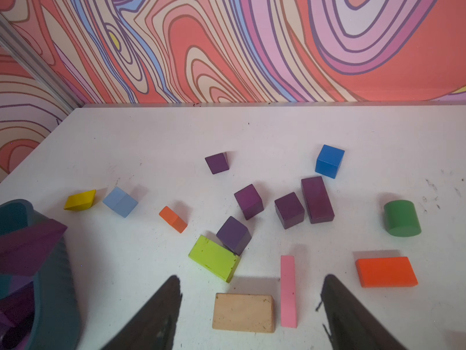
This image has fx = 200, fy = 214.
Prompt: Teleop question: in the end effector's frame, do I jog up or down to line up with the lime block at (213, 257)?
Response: Down

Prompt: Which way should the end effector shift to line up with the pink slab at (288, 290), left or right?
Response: Right

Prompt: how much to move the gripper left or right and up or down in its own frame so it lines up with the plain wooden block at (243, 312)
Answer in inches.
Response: Left by 0.3 in, down by 4.6 in

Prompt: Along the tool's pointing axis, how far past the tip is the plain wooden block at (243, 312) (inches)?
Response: Approximately 2.2 in

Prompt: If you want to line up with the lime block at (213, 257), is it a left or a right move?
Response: Left

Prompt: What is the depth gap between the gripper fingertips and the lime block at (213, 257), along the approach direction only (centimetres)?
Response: Approximately 11.5 cm

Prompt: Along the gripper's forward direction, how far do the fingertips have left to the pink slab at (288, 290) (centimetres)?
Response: Approximately 6.8 cm

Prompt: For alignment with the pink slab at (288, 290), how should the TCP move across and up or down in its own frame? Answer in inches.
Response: Right by 1.5 in, down by 4.0 in

